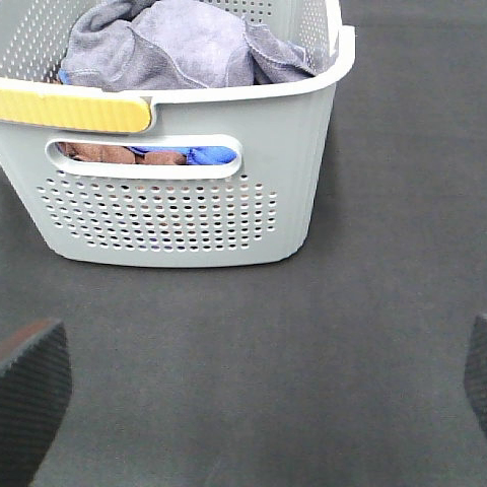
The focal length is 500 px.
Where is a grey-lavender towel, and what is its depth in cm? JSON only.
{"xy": [180, 46], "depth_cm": 50.1}
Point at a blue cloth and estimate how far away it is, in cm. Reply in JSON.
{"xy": [211, 156], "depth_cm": 42.6}
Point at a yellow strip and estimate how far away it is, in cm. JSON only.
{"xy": [47, 101], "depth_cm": 27.7}
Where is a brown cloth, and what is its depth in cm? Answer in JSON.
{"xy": [112, 154], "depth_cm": 43.3}
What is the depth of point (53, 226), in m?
0.390
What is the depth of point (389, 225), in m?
0.470
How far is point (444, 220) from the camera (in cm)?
47.5
